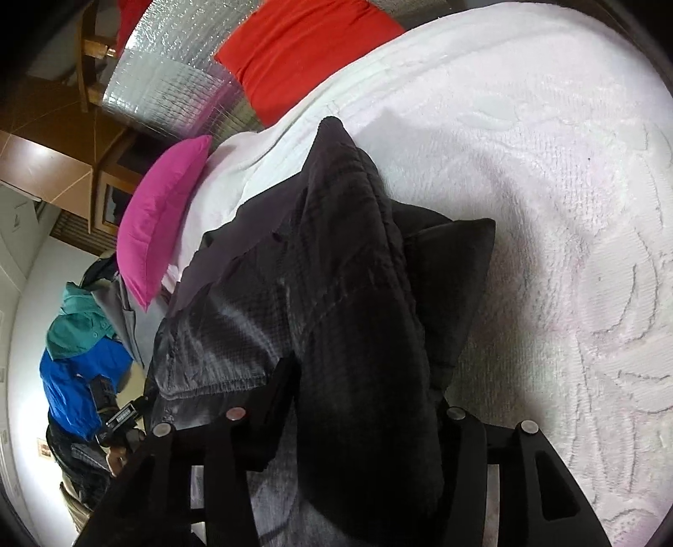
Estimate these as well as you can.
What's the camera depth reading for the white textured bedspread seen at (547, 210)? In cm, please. Around 9.5 cm.
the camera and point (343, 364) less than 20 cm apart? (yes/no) Yes.
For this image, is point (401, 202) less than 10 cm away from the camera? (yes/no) No.
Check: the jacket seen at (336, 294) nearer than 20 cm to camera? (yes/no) Yes.
